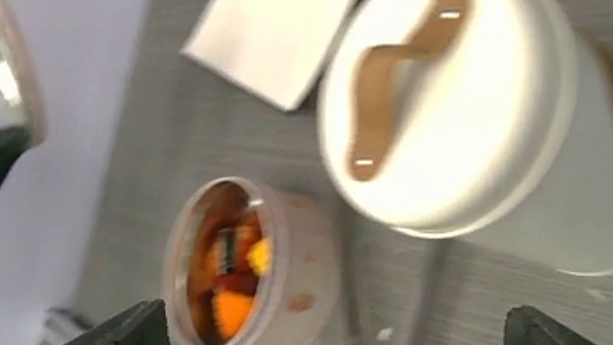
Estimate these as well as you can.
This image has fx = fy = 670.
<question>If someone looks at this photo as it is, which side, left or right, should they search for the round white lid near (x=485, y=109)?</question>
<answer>right</answer>
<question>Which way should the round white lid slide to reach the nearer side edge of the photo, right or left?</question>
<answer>right</answer>
